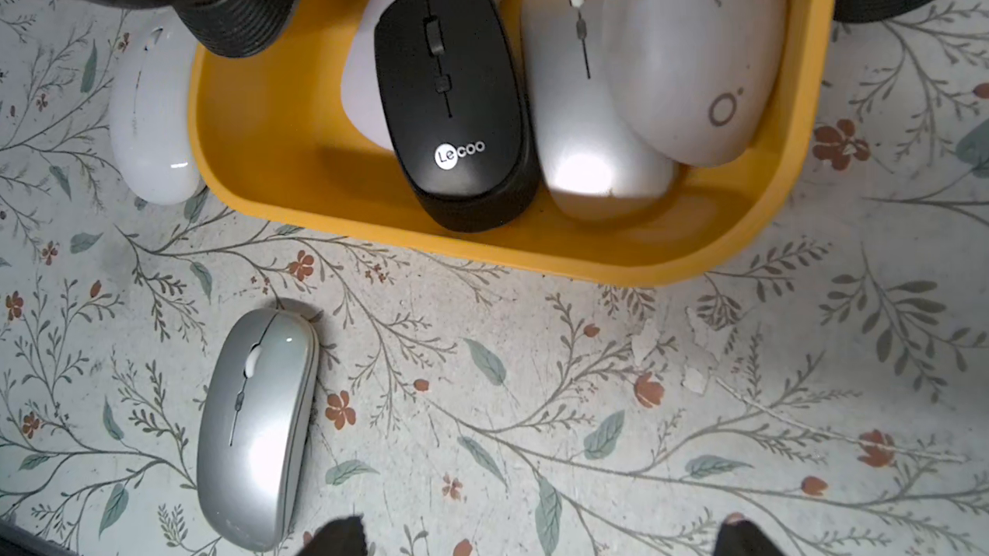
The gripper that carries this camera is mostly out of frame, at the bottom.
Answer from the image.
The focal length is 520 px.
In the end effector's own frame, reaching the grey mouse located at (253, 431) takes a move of 14.4 centimeters left, 10.1 centimeters down and 12.8 centimeters forward.
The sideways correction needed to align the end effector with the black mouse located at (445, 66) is 4.3 centimeters left.
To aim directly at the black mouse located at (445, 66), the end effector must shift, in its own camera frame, up.
